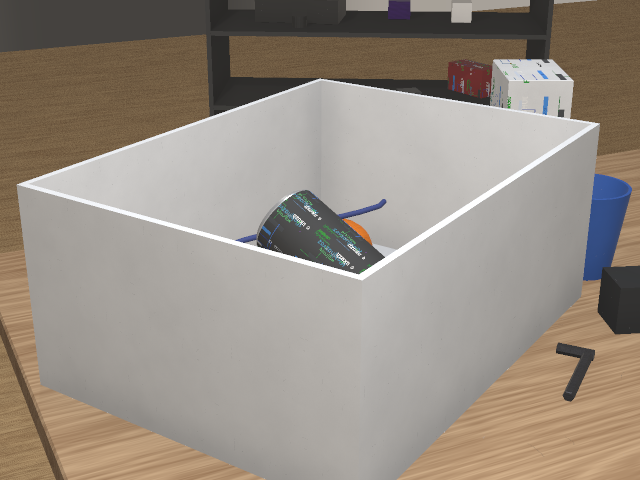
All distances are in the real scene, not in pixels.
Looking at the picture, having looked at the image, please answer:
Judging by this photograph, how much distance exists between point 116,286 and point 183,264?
7.3cm

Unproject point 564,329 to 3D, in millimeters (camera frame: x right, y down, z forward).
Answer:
(218, 80, 904)

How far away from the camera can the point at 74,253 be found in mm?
737

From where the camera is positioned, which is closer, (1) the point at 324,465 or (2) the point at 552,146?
(1) the point at 324,465

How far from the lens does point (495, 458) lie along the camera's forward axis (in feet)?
2.368

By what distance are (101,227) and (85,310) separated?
76mm

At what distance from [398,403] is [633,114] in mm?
3639

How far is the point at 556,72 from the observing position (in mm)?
1046

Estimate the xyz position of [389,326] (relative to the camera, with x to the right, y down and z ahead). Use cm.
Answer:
(4.4, 5.4, 63.8)

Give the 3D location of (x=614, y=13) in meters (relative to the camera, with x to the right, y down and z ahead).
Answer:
(1.784, -1.372, 6.156)

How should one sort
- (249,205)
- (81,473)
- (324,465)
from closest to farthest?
(324,465) → (81,473) → (249,205)

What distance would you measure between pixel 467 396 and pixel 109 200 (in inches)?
12.83

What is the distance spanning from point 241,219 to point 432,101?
217 millimetres

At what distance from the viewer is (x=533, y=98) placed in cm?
102.1

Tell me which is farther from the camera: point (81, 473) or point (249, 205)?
point (249, 205)

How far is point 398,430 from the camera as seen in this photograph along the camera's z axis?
68.4 cm

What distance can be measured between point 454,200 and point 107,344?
40.3cm

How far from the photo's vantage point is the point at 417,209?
1.033 metres

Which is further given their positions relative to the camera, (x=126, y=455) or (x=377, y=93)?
(x=377, y=93)

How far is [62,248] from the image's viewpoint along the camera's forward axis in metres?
0.743

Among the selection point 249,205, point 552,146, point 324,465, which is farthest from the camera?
point 249,205

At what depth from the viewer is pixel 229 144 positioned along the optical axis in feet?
3.094

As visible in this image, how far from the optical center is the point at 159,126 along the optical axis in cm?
389.1
